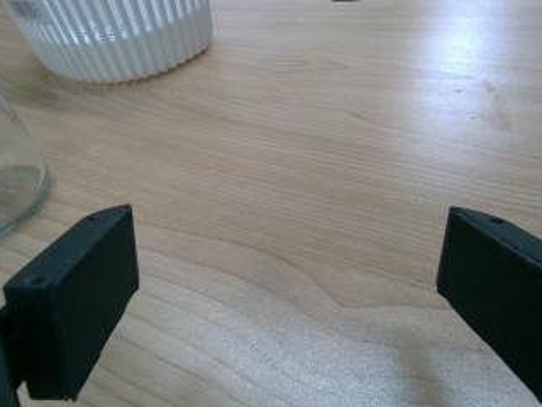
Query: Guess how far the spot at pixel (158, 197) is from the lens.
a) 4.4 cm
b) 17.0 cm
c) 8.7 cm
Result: b) 17.0 cm
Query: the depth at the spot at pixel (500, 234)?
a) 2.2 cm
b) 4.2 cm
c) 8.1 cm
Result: c) 8.1 cm
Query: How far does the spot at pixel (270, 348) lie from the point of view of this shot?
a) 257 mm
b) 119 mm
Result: b) 119 mm
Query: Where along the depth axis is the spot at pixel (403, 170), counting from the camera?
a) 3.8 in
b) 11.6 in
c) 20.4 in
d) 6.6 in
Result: d) 6.6 in
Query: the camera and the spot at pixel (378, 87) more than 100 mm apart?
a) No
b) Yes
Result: b) Yes
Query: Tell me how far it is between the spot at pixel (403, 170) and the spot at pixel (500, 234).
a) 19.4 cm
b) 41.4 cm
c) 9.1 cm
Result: c) 9.1 cm
